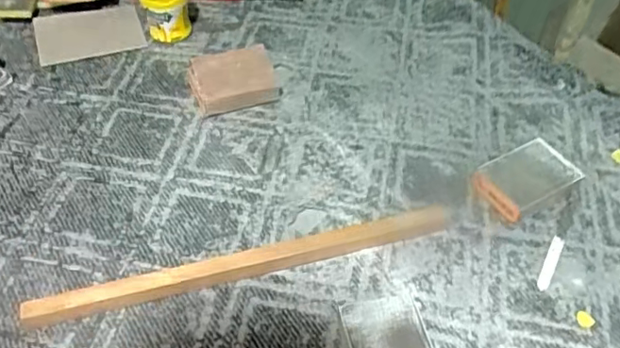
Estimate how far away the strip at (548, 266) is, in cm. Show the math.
Endpoints: (559, 237), (540, 291)
Physical size ~ 5.7 cm
Size in the image = sqrt((559 - 540)**2 + (291 - 237)**2) = 57 px
Focal length ~ 570 px
Distance from the camera = focal length * physical size / size in the image = 570 * 5.7 / 57 = 57.0 cm
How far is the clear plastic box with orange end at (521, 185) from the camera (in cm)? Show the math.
Endpoints: (477, 200), (557, 151)
Physical size ~ 10.4 cm
Size in the image = sqrt((557 - 477)**2 + (200 - 151)**2) = 94 px
Distance from the camera = focal length * physical size / size in the image = 570 * 10.4 / 94 = 63.1 cm
